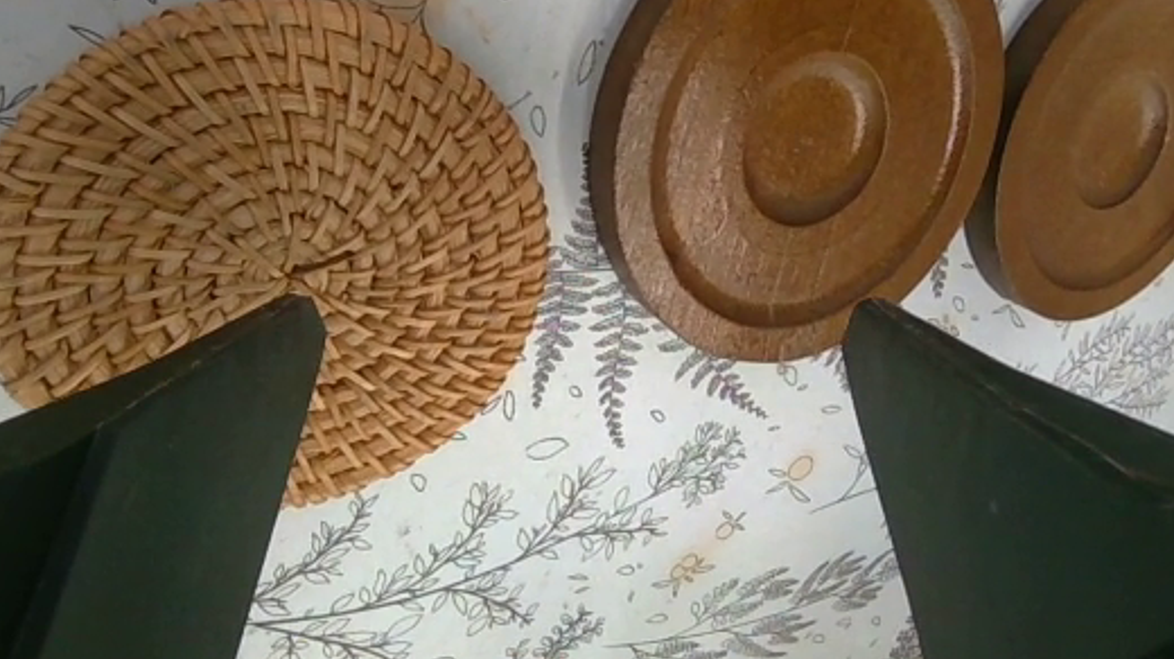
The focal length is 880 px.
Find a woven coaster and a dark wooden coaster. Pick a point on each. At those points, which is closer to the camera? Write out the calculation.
Woven coaster: pixel (242, 152), depth ≈ 14.7 cm
Dark wooden coaster: pixel (800, 102), depth ≈ 19.8 cm
Comparison: 14.7 < 19.8
Closer to the camera: woven coaster
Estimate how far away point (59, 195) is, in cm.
13.6
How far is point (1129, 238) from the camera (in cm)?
26.7
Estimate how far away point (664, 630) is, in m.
0.243
